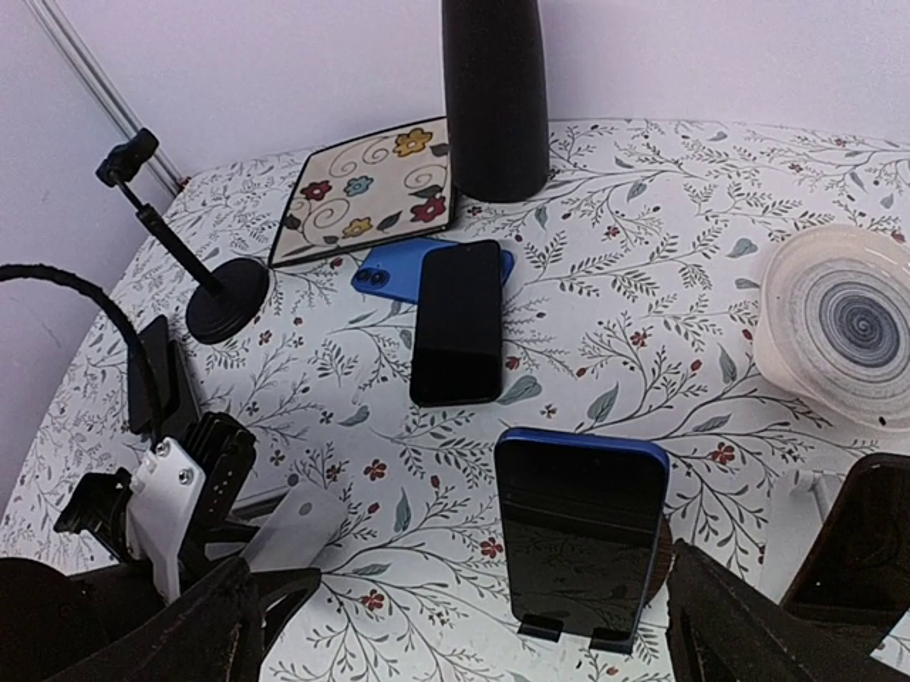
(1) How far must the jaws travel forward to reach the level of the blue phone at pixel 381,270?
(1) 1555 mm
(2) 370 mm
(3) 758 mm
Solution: 2
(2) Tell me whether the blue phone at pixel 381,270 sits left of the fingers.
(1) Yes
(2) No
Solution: 1
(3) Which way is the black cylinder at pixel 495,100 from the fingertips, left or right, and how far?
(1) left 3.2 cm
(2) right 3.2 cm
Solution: 2
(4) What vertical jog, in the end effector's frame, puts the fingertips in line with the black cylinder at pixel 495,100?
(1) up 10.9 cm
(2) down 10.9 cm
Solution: 1
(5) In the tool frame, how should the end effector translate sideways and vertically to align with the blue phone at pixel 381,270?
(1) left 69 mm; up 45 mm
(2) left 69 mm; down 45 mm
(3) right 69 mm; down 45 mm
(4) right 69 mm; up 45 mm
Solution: 2
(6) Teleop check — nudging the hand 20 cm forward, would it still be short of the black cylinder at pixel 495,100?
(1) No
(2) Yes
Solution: 2
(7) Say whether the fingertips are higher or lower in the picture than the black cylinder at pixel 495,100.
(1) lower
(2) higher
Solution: 1
